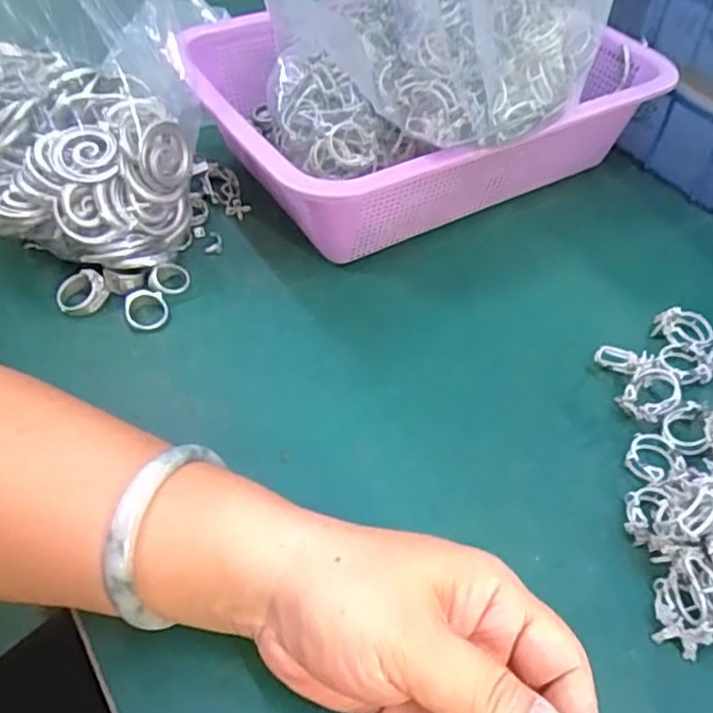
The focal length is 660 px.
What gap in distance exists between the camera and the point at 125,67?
0.410 m

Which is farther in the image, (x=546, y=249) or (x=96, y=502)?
(x=546, y=249)

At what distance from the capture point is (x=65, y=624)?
415 millimetres

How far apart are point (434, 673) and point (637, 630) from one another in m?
0.128

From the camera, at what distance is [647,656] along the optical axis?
0.268 meters

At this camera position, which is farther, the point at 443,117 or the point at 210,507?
the point at 443,117

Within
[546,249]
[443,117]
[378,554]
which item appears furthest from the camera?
[546,249]

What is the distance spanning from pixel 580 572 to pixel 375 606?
133 mm

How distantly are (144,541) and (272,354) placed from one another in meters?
0.156

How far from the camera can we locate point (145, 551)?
23.3 cm

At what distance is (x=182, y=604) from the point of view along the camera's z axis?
0.786ft

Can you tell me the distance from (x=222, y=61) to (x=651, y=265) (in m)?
0.334

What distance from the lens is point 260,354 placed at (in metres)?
0.373

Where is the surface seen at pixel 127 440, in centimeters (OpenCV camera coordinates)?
(-8.9, 3.3, 26.2)

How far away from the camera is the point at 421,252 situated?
16.93 inches

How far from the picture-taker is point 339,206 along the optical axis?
1.124ft

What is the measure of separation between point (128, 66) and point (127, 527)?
300 millimetres

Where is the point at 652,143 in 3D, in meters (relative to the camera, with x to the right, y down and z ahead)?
(0.225, -0.162, 0.487)

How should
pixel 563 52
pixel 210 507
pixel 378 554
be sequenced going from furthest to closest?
pixel 563 52 → pixel 210 507 → pixel 378 554

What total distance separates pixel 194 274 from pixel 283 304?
0.206ft

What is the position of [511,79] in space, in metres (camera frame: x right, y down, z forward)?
(0.091, -0.162, 0.379)

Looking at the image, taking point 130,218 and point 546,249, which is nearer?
point 130,218

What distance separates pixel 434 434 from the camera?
1.113ft
